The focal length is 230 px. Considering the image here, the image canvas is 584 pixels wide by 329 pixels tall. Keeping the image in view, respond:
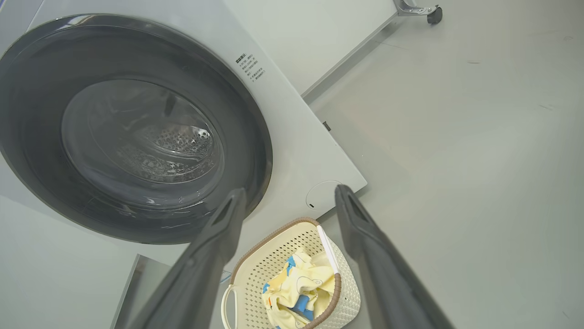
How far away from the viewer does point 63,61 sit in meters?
0.297

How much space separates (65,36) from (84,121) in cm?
16.4

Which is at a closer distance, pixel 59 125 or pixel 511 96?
pixel 59 125

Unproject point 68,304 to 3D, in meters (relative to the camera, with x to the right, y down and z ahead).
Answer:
(-0.942, 0.592, 0.912)

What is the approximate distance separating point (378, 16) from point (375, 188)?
2.619ft

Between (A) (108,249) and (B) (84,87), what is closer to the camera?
(B) (84,87)

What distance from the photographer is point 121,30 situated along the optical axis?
28.5 cm

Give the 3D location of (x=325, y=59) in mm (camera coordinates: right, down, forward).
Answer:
(152, -467, 1009)

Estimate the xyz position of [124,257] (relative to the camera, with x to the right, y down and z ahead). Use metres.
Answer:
(-0.906, 0.506, 1.217)

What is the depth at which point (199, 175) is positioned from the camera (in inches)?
20.31

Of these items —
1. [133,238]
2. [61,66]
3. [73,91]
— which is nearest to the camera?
[61,66]

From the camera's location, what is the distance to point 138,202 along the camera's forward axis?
19.59 inches

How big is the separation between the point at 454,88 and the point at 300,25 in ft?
2.011

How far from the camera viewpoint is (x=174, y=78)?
1.164ft

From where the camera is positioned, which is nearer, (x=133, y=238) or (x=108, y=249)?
(x=133, y=238)

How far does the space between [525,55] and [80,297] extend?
1803mm

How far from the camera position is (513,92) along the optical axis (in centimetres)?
51.5

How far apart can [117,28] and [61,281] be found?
122.3 centimetres

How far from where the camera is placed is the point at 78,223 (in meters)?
0.458

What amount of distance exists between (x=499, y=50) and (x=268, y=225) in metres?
0.799

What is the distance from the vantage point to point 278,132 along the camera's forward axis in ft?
1.491

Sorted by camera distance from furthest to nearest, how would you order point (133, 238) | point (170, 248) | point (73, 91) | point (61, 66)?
point (170, 248) → point (133, 238) → point (73, 91) → point (61, 66)

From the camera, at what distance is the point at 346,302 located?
39.3cm
